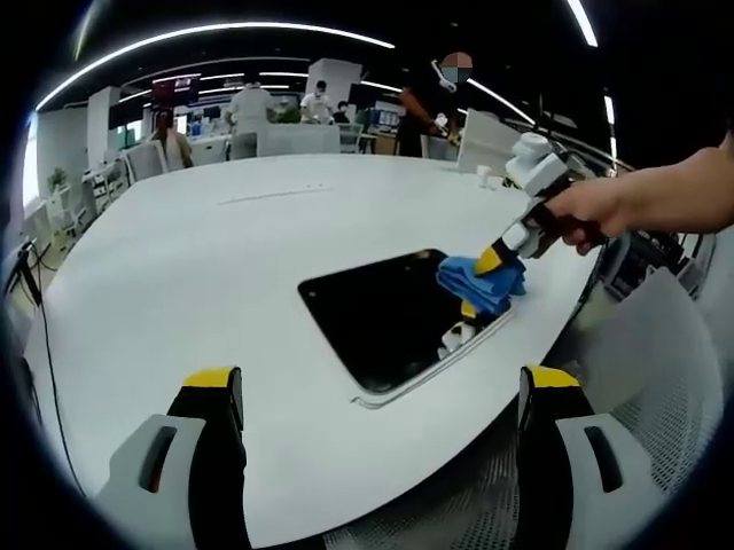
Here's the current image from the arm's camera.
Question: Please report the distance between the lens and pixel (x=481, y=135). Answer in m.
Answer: 1.207 m

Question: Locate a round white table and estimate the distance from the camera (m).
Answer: (x=207, y=264), 0.302 m

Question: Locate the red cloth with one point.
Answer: not in the image

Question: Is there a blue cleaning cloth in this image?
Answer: yes

